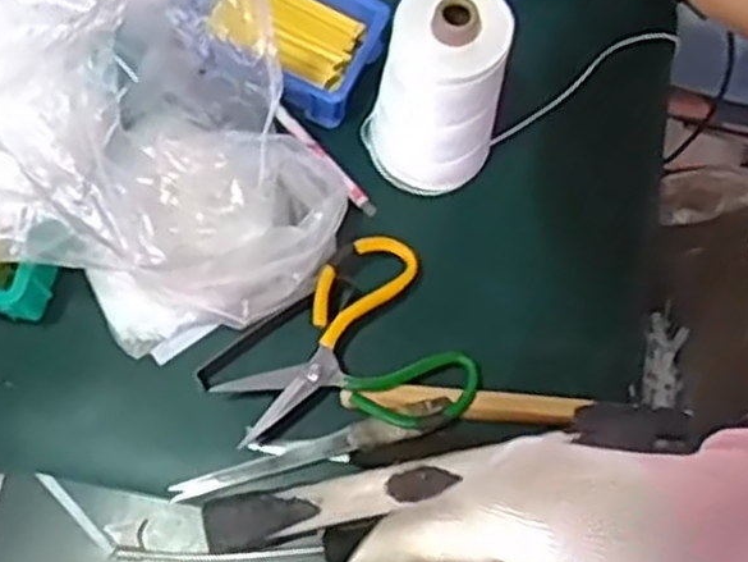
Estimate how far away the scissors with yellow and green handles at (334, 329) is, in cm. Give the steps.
Opposite edges: (207, 390), (419, 273)
True span: about 17.7 cm
Span in pixels = sqrt((419 - 207)^2 + (390 - 273)^2) = 242 px
Focal length: about 970 px
Distance from the camera = focal length * true span / span in pixels = 970 * 17.7 / 242 = 70.9 cm
